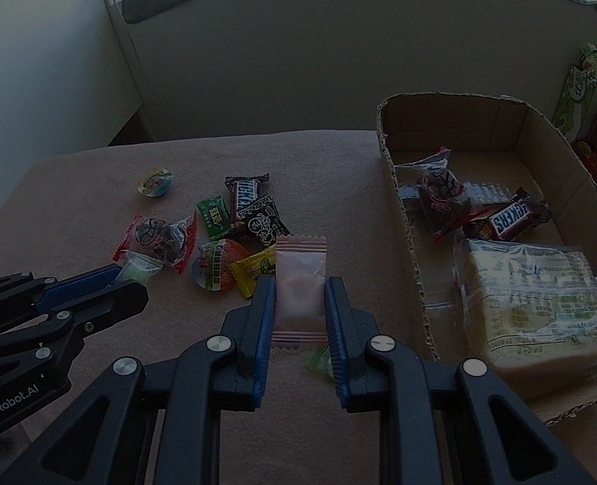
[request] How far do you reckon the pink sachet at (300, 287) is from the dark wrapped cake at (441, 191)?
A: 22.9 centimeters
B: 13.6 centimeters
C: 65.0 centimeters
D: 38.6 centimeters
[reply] B: 13.6 centimeters
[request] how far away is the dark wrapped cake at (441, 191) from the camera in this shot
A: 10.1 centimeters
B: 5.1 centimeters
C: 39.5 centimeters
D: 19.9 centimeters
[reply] D: 19.9 centimeters
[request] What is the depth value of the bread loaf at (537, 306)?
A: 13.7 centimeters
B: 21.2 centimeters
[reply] A: 13.7 centimeters
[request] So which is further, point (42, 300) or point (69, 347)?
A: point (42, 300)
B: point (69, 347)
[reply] A: point (42, 300)
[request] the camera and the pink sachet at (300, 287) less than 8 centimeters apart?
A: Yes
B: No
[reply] B: No
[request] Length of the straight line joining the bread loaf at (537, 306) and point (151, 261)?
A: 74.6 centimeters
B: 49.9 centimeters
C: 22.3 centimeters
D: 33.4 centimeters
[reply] C: 22.3 centimeters
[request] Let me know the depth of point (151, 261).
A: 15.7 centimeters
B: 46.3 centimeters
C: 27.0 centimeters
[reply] A: 15.7 centimeters
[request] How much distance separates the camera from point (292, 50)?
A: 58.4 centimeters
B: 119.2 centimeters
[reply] A: 58.4 centimeters
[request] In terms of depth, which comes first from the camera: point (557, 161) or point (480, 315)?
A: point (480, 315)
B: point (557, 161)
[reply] A: point (480, 315)
